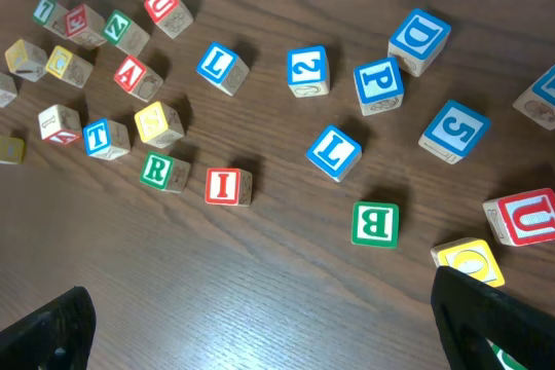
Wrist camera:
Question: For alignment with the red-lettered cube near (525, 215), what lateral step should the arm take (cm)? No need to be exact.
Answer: 17 centimetres right.

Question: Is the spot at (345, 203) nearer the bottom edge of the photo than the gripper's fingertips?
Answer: No.

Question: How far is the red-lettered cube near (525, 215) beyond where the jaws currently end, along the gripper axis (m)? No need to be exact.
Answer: 0.11 metres.

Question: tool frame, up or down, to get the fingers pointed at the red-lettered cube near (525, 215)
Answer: Down.

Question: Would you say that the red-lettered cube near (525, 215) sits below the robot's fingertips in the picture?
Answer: No.

